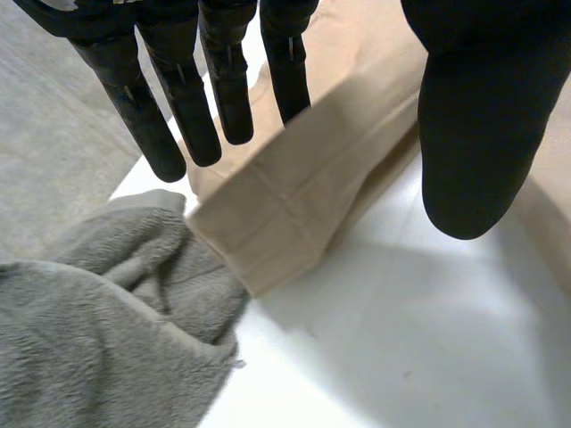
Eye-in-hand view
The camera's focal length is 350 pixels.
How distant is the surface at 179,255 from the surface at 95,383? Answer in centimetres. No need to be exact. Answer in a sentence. In the real scene, the surface at 95,383 and the surface at 179,255 are separated by 11 cm, point to point.
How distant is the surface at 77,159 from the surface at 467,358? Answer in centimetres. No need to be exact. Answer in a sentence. In the real scene, the surface at 467,358 and the surface at 77,159 are separated by 60 cm, point to point.
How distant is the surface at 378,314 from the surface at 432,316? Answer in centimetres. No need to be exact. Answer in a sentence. In the real scene, the surface at 432,316 and the surface at 378,314 are separated by 2 cm, point to point.
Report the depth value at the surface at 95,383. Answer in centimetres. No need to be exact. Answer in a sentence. The surface at 95,383 lies at roughly 17 cm from the camera.
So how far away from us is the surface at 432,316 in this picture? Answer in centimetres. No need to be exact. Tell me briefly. The surface at 432,316 sits 14 cm from the camera.
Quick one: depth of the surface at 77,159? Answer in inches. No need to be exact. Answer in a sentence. The distance between the lens and the surface at 77,159 is 22 in.
